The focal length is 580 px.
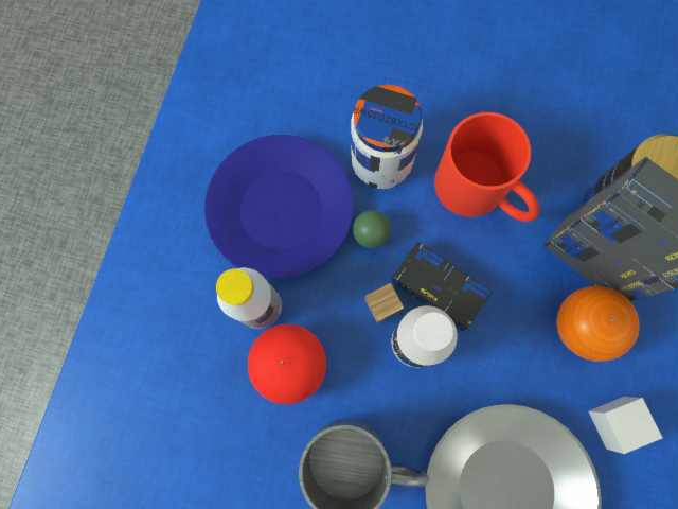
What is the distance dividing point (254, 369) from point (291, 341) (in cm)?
4.3

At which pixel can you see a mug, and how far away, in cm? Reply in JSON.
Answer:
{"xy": [487, 163], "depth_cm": 63.4}

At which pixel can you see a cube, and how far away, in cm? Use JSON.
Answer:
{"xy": [625, 424], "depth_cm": 54.1}

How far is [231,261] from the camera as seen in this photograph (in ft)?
1.968

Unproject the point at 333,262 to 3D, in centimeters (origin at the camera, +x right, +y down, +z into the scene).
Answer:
(-0.6, 0.8, 62.0)

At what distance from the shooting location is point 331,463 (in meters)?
0.573

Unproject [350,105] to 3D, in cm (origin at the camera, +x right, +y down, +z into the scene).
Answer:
(1.2, -16.9, 65.7)

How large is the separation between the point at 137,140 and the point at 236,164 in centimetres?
91.4

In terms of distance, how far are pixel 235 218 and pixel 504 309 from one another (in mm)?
299

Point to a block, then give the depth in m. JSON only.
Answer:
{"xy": [384, 302], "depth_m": 0.580}

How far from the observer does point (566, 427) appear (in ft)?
1.819

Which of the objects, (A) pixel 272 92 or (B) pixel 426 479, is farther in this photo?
(A) pixel 272 92

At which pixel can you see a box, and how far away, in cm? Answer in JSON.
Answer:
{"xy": [441, 285], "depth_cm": 58.1}

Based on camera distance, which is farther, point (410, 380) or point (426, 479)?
point (410, 380)

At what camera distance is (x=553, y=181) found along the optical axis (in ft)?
2.072

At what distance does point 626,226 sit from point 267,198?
1.150 feet

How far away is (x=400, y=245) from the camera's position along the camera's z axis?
0.621m

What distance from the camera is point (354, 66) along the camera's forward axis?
0.667m

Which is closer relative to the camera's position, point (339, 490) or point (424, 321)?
point (424, 321)

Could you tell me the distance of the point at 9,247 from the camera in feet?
4.541

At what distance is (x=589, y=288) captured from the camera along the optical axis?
55.9cm
